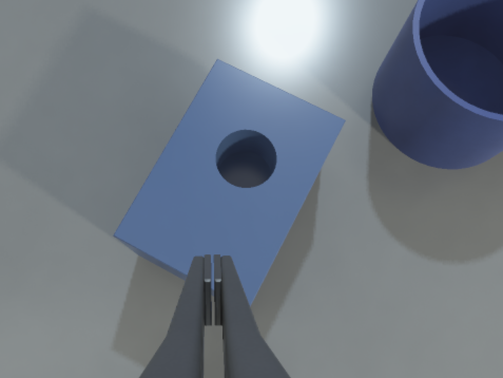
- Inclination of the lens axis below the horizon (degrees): 75
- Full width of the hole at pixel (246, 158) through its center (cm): 3.1
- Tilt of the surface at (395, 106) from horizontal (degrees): 90
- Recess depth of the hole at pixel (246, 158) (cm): 3.4
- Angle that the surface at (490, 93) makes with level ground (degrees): 0
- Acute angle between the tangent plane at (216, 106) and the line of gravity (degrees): 90
